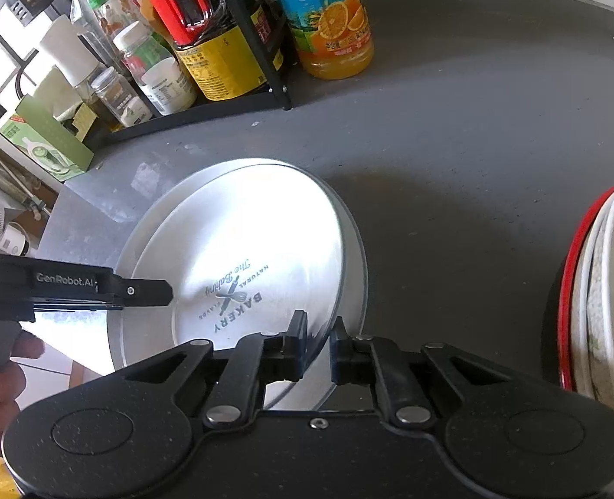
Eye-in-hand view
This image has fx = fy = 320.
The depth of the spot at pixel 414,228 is 9.2 inches.
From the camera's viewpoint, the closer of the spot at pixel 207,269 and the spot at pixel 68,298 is the spot at pixel 68,298.
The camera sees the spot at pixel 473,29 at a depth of 11.8 inches.
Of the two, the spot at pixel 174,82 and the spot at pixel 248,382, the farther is the spot at pixel 174,82.
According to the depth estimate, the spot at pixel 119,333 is 7.4 inches from the camera.
